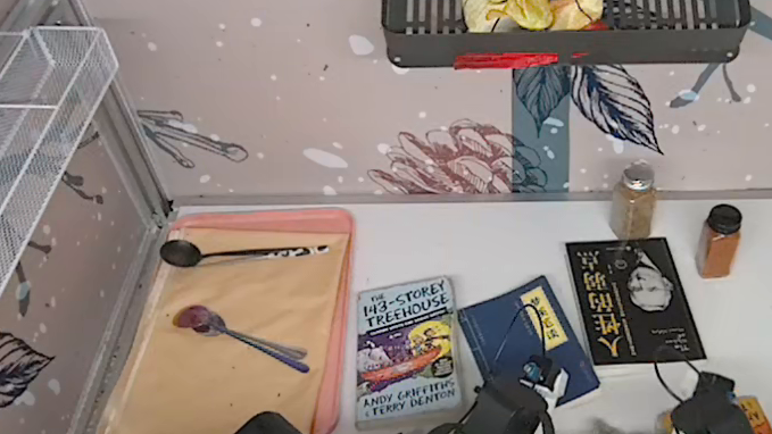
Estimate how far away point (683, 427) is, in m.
0.75
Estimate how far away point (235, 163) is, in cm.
123.1
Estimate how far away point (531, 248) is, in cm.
116.0
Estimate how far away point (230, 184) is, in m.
1.26
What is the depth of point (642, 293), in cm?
110.3
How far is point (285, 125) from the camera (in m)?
1.19
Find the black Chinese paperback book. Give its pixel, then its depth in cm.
(634, 307), 108.5 cm
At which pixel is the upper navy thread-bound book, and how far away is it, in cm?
(505, 330), 107.7 cm
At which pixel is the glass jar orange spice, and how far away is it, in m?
(716, 249), 1.097 m
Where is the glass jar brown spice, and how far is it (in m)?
(634, 209), 1.126 m
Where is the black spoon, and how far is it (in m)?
(177, 253), 1.151 m
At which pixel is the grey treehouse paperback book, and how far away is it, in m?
(406, 332), 1.047 m
